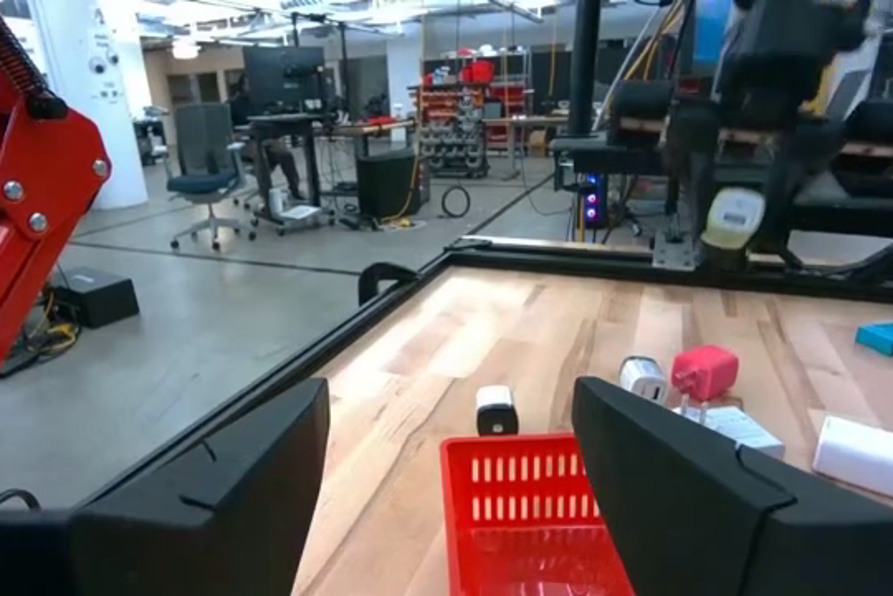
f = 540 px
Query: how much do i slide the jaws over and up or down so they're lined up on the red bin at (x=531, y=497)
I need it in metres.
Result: Move the gripper 0.061 m right and 0.154 m down.
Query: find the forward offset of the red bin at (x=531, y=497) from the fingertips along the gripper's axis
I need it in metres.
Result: 0.154 m from the fingertips.
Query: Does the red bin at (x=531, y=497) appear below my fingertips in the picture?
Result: Yes.
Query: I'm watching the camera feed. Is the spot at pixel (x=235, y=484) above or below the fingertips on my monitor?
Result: The spot at pixel (x=235, y=484) appears below the fingertips in the shot.
